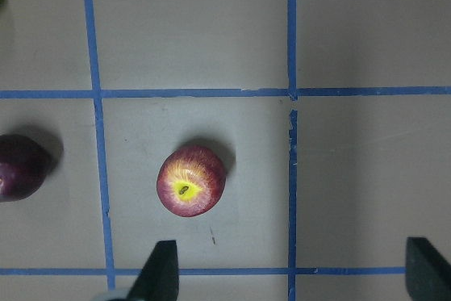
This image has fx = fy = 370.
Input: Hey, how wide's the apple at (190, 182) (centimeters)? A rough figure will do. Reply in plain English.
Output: From the image, the width of the apple at (190, 182) is estimated at 8 centimeters.
